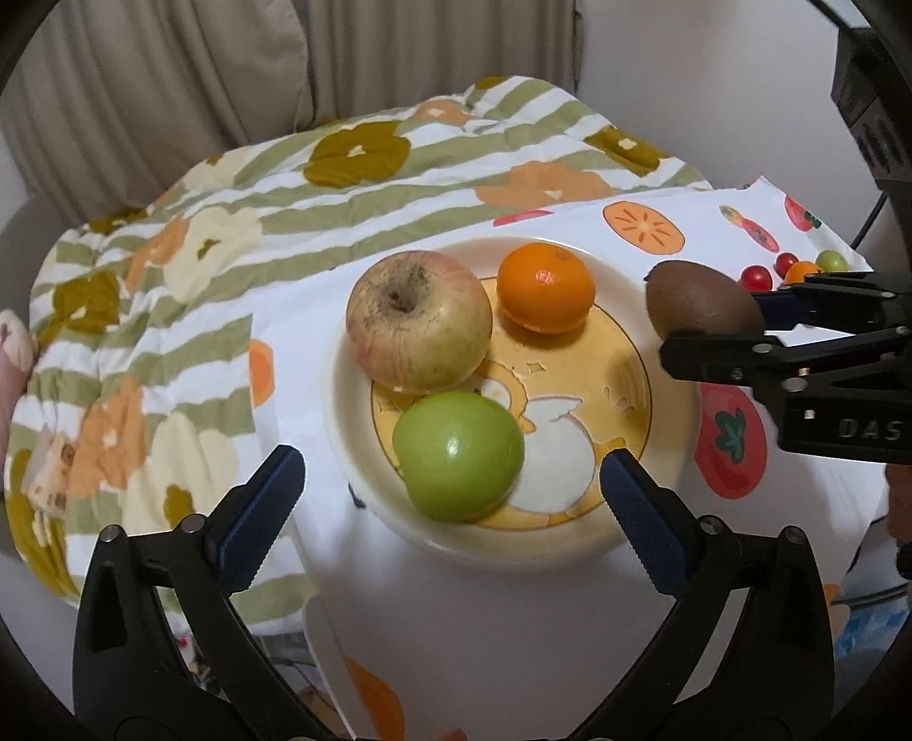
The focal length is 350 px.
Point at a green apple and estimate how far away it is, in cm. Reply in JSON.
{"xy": [457, 443], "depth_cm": 12.8}
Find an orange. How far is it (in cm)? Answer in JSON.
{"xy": [546, 289], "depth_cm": 17.9}
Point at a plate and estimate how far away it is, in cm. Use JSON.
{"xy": [587, 392], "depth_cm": 18.8}
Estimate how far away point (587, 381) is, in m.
0.192
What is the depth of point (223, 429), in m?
0.395
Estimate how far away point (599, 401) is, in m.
0.184
